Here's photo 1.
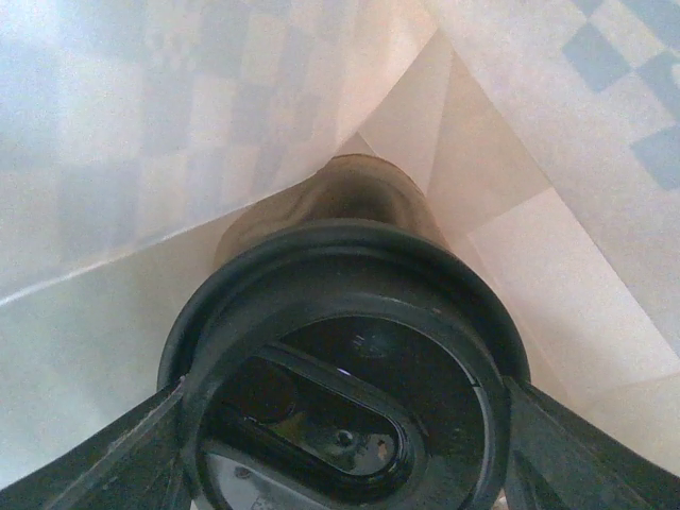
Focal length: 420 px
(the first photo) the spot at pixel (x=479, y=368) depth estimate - 8.4cm
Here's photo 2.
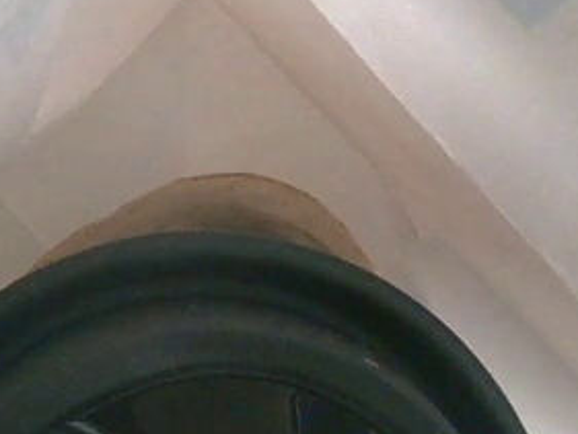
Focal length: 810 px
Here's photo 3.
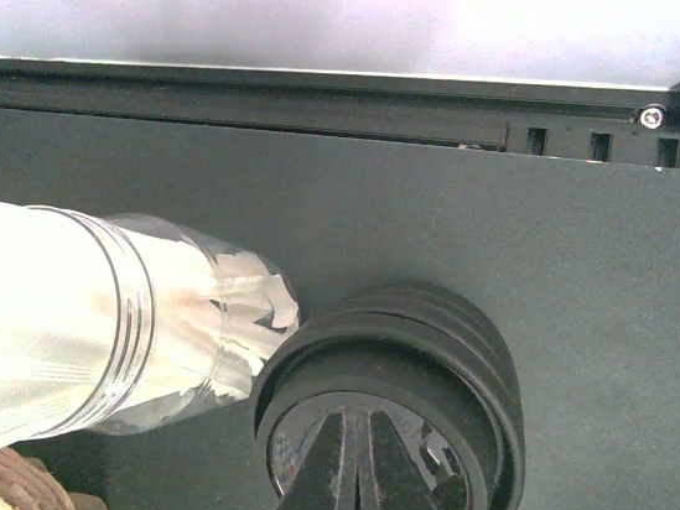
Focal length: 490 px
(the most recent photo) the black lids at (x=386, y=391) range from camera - 12.7cm
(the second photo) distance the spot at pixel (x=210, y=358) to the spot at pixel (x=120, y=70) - 13.2cm
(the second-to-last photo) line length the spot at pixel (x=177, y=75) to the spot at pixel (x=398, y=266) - 7.5cm
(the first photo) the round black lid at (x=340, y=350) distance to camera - 8.7cm
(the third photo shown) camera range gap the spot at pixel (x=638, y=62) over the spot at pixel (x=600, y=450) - 4.1cm
